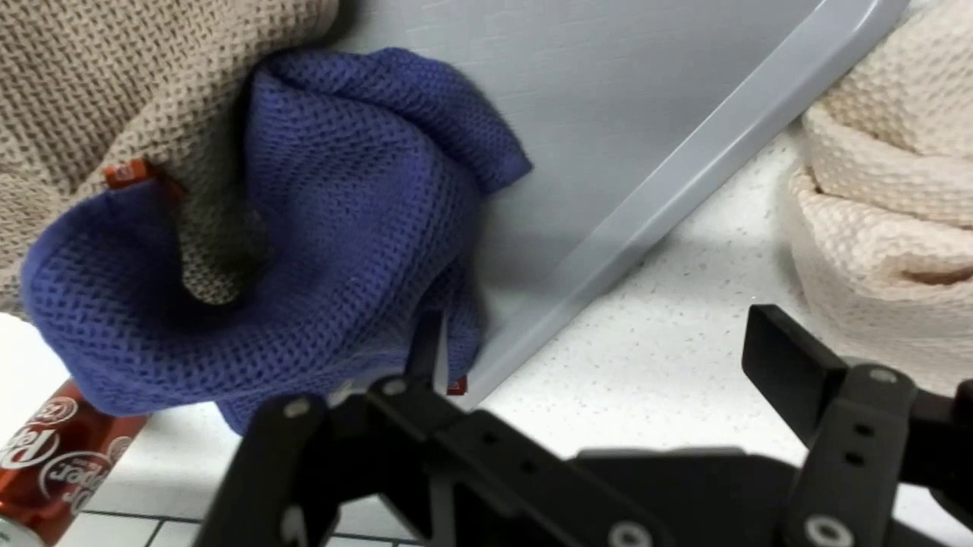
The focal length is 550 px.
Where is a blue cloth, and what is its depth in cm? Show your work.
Pixel: (380, 145)
Edges: (108, 412), (497, 115)
Span in pixels = √((497 − 108)² + (412 − 115)²) = 489 px
True span ≈ 19.6 cm
Depth = focal length × true span / span in pixels = 550 × 19.6 / 489 = 22.0 cm
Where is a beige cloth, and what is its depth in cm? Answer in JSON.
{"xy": [879, 196], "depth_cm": 21.0}
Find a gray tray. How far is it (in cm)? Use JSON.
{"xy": [643, 90], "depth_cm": 23.3}
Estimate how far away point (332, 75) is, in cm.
21.8
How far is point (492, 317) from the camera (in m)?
0.31
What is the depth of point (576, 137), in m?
0.25
